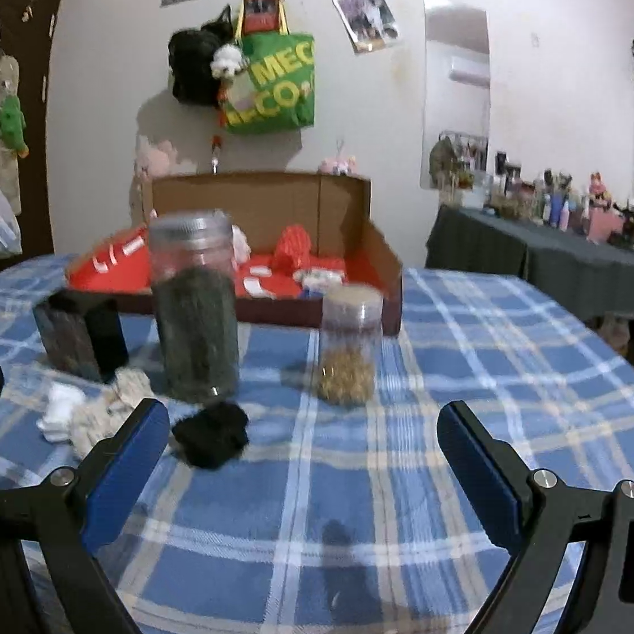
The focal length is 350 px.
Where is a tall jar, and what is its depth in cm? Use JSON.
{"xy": [192, 270], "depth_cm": 20.1}
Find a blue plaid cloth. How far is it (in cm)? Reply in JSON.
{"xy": [337, 552], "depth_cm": 13.5}
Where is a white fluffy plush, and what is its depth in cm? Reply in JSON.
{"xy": [230, 61], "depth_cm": 94.7}
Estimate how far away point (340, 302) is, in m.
0.22
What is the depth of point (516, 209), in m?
1.08
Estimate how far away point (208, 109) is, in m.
1.22
